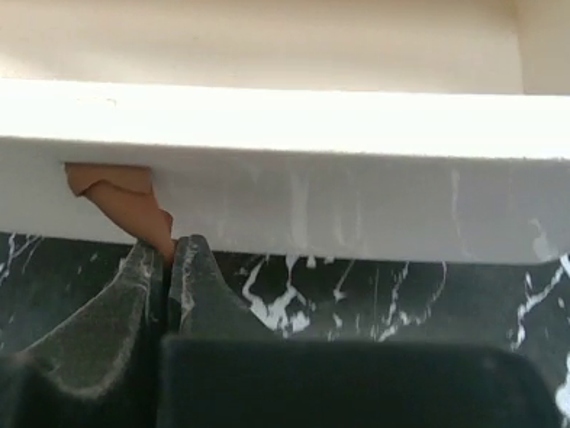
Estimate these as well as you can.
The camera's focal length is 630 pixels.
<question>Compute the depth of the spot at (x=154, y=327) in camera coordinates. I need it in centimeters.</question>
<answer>About 10.2 centimeters from the camera.</answer>
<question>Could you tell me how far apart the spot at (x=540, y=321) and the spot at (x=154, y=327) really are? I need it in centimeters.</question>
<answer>Just about 21.1 centimeters.</answer>
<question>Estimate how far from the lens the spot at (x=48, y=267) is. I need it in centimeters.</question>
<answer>Approximately 26.5 centimeters.</answer>
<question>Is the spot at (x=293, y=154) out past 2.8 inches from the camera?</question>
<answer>yes</answer>
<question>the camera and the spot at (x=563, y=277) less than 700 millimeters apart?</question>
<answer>yes</answer>
